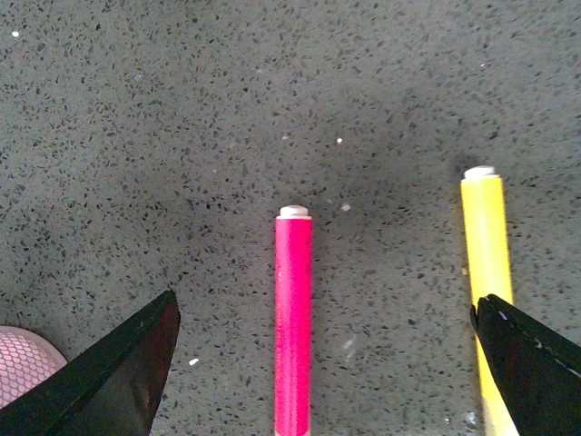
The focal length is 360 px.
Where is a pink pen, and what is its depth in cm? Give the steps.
Position in the image: (293, 222)
Edges: (276, 320), (310, 320)
Apparent span = 310 - 276 = 34 px
Physical span ≈ 1.5 cm
Distance from the camera = focal length * physical span / apparent span = 360 * 1.5 / 34 = 15.9 cm
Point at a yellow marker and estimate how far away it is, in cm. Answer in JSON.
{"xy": [483, 195], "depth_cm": 14.7}
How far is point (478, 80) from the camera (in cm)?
16.1
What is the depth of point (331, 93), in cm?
16.6
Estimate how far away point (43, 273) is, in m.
0.174
